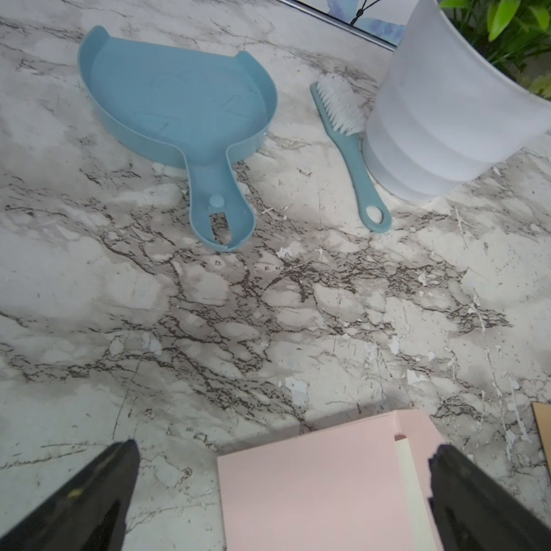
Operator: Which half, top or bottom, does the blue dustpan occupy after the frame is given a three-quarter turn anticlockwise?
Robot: top
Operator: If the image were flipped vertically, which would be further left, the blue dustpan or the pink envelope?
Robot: the blue dustpan
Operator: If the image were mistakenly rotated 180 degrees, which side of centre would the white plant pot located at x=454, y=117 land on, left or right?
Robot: left
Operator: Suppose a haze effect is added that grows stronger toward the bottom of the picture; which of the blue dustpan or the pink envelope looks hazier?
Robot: the pink envelope
